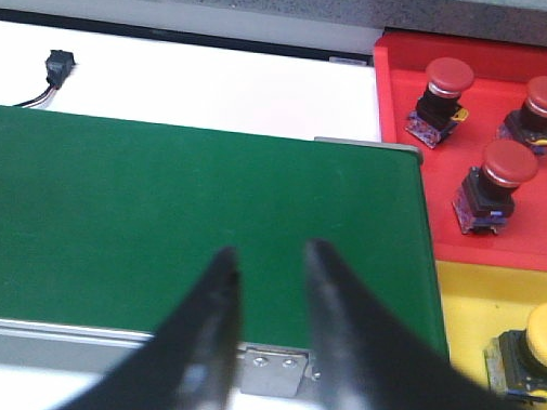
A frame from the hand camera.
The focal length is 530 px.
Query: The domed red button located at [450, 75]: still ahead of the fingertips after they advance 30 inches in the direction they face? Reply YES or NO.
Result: NO
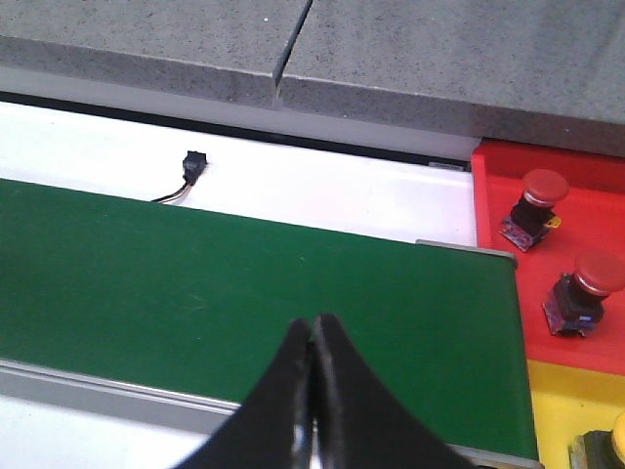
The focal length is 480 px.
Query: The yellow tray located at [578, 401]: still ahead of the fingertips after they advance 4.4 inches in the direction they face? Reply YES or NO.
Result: YES
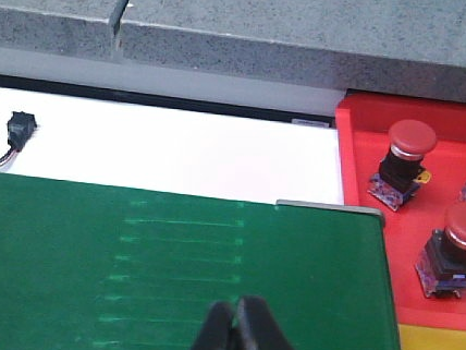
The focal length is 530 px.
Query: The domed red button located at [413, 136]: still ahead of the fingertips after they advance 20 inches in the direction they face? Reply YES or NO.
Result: NO
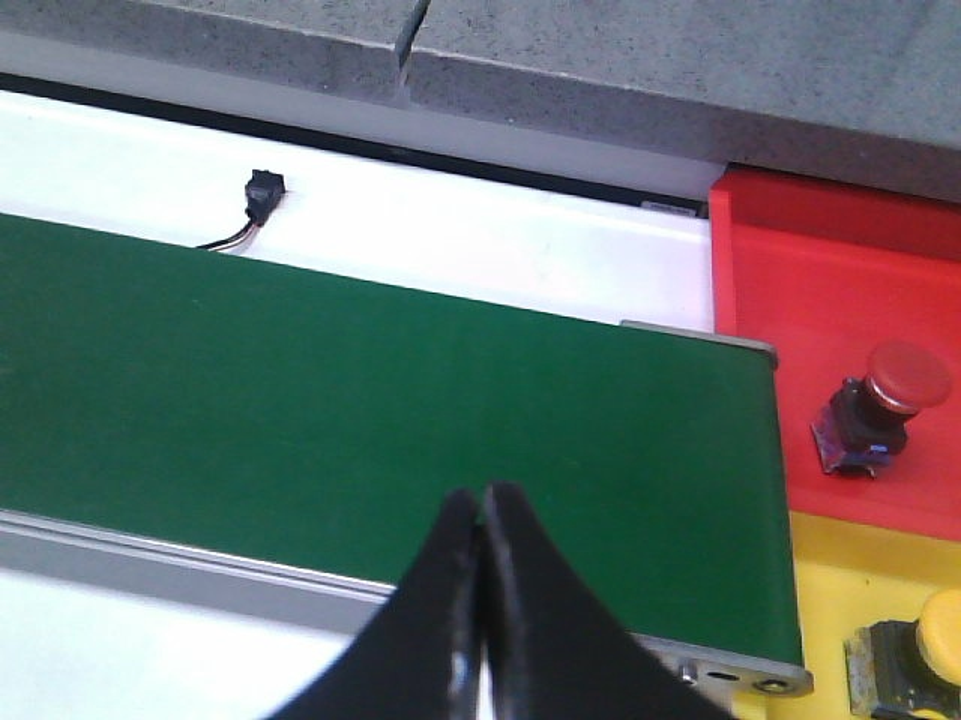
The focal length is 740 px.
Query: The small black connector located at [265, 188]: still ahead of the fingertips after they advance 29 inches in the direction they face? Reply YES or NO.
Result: NO
